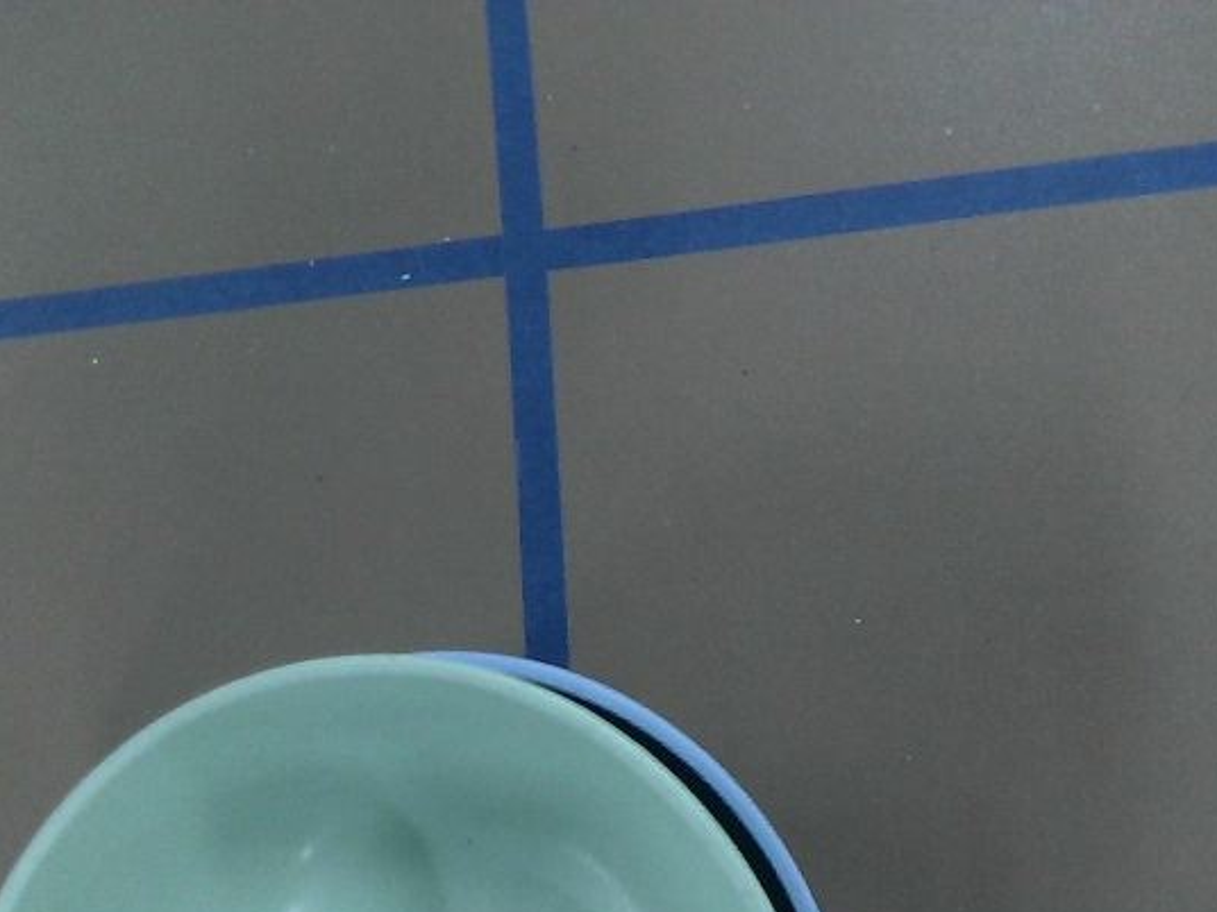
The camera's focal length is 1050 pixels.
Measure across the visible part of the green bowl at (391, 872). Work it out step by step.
True size ≈ 12.2 cm
Edges: (14, 872), (750, 872)
Size in the image = 750 - 14 = 736 px
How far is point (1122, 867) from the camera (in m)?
0.21
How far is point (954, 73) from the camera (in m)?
0.24
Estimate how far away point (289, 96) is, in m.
0.25
